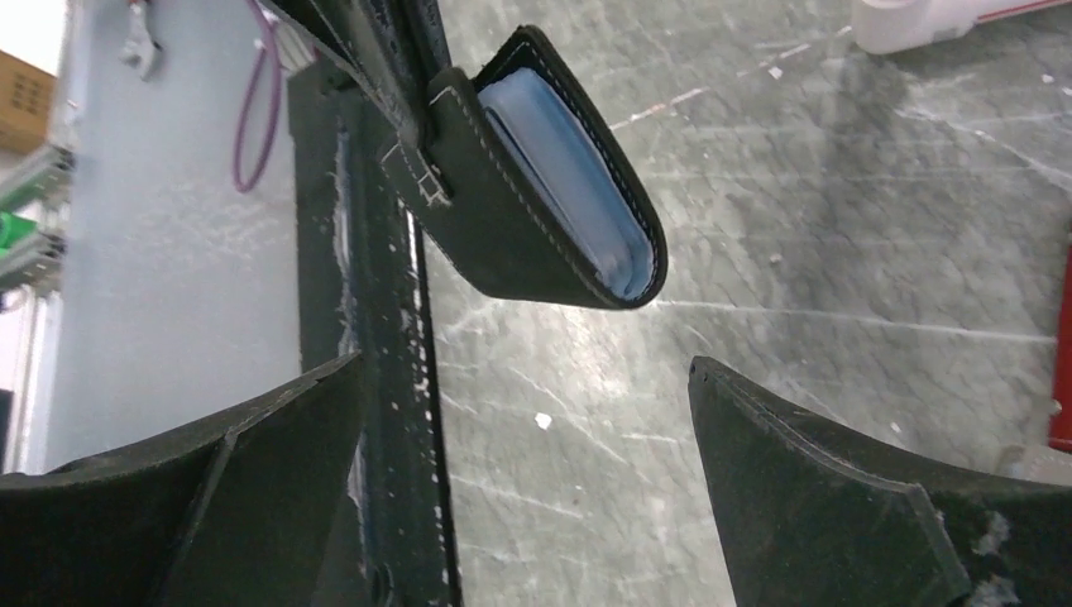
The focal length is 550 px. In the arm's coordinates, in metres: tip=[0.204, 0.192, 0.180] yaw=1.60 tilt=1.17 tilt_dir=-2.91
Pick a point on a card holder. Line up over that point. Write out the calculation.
Card holder: at (518, 189)
Where the gripper would land: (671, 407)
Error right in the image ≈ 0.012 m, ignoring height (the point only appears left of the landing spot because of the viewpoint)
Error up in the image ≈ 0.039 m
Image right, in the arm's axes = (cos(yaw), sin(yaw)) = (cos(1.60), sin(1.60)) = (-0.029, 1.000)
Image up, in the arm's axes = (-sin(yaw), cos(yaw)) = (-1.000, -0.029)
Move = error right * image right + error up * image up = 0.012 * (-0.029, 1.000) + 0.039 * (-1.000, -0.029) = (-0.039, 0.011) m
Goal = tip + move = (0.204, 0.192) + (-0.039, 0.011) = (0.165, 0.203) m
Length of the move = sqrt((-0.039)^2 + 0.011^2) = 0.041 m
Already lined up (within 0.02 m)? 0.041 >= 0.02, so no
